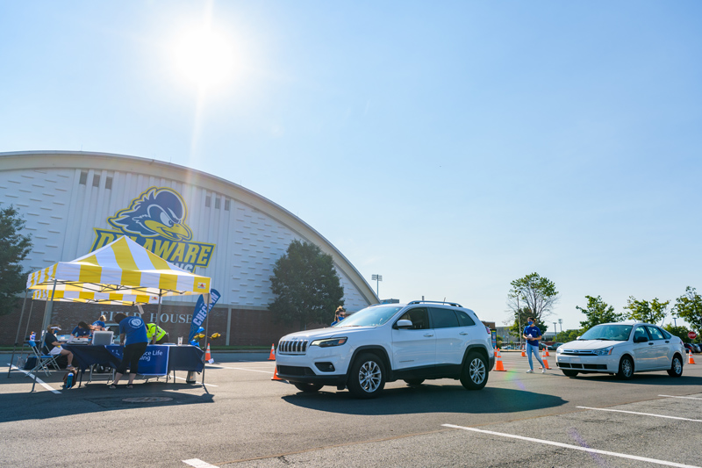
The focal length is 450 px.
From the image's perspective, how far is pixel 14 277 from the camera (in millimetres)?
26609

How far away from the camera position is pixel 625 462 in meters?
4.20

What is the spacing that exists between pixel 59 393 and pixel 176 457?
19.4 ft

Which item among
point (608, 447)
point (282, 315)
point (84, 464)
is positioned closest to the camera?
point (84, 464)

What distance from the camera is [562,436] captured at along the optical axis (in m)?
5.18

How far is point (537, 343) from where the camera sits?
570 inches

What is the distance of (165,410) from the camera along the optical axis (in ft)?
22.3

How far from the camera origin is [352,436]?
199 inches

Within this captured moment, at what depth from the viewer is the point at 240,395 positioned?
340 inches

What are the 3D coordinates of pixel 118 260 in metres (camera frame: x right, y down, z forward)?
(-5.63, 0.64, 10.80)

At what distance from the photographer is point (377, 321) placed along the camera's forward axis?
8.74 meters

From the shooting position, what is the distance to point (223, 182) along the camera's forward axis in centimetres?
3922

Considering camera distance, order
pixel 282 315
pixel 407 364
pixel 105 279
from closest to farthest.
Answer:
pixel 407 364 → pixel 105 279 → pixel 282 315

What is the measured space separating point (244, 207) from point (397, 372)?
3432 cm

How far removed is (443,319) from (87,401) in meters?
6.77

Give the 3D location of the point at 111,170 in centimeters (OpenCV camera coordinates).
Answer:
(-1827, -483, 3419)

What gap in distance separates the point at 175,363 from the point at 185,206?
28.7m

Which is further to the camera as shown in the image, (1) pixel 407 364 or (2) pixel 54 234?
(2) pixel 54 234

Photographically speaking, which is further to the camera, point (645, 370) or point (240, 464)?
point (645, 370)

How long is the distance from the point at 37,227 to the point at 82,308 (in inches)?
244

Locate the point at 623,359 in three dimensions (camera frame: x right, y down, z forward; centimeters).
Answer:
(766, 353, 1257)

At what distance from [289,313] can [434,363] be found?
31.0 m

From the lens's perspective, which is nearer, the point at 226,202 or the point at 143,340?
the point at 143,340
